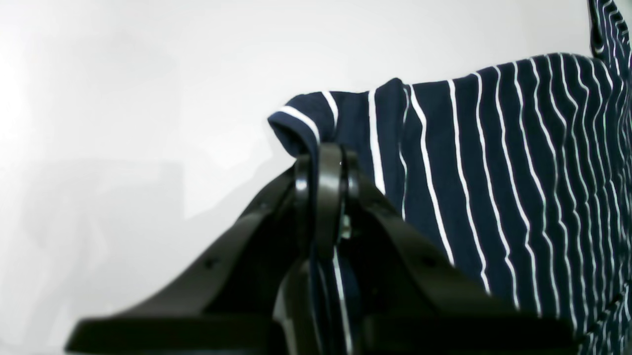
(1) Is the surface at (68, 108) further back in the scene than the surface at (305, 41)?
Solution: no
(2) how far away is the surface at (176, 114) from the camera in this shot
(Unit: centimetres) Leave out the unit.
Solution: 14.9
(3) Is the surface at (179, 22) more in the foreground than the surface at (82, 94)?
Solution: no
(4) camera to the surface at (205, 174) distance pls
(Unit: centimetres) Leave out the unit.
Solution: 15.3
(5) In this picture, how far from the camera is the surface at (161, 233), in centimetres? Leave out the unit.
Solution: 14.3
(6) What distance separates the surface at (161, 233) from the surface at (179, 22), in centimetres? Leave out the unit.
Solution: 12.0
